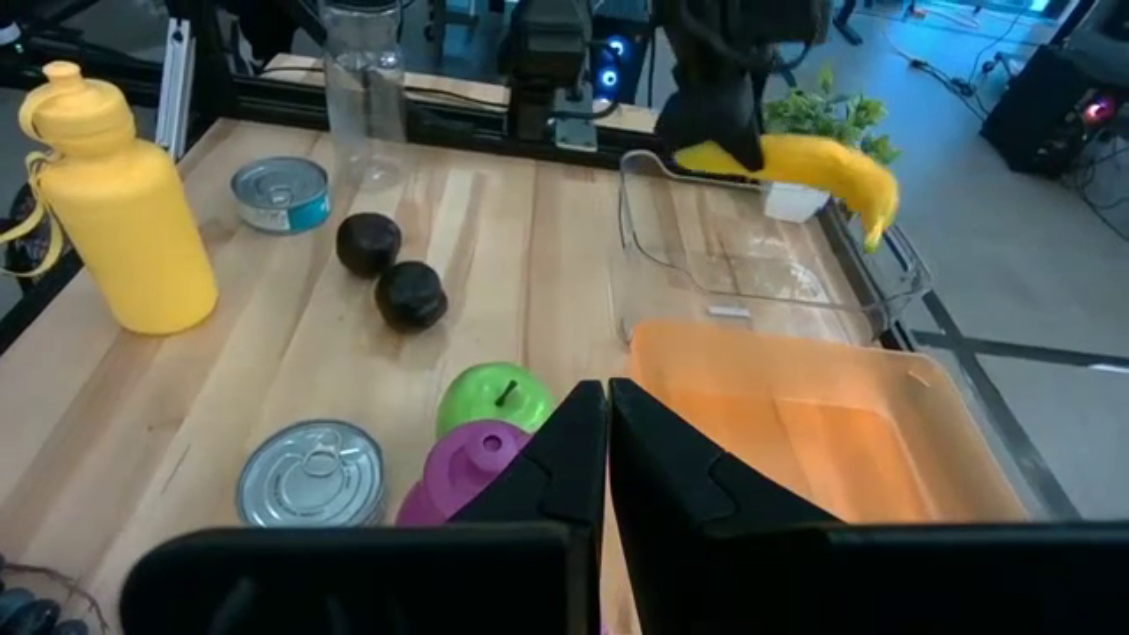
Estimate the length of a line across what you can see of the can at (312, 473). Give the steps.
True span ≈ 8.2 cm
Edge pixels: (242, 473), (381, 473)
Span in the image = 381 − 242 = 139 px
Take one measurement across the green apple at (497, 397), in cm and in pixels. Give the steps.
True span ≈ 7.1 cm
Edge pixels: (442, 400), (551, 396)
Span in the image = √((551 − 442)² + (400 − 396)²) = 109 px
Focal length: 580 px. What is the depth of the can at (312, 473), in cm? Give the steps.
Depth = focal length × true span ÷ span in the image = 580 × 8.2 ÷ 139 = 34.2 cm
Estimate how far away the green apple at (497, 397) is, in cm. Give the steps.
Depth = focal length × true span ÷ span in the image = 580 × 7.1 ÷ 109 = 37.8 cm
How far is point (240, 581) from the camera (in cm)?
3.4
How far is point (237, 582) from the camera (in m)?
0.034
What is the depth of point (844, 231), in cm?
65.8
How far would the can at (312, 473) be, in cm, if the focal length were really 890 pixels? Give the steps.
Depth = focal length × true span ÷ span in the image = 890 × 8.2 ÷ 139 = 52.5 cm
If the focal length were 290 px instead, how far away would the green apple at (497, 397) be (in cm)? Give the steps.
Depth = focal length × true span ÷ span in the image = 290 × 7.1 ÷ 109 = 18.9 cm
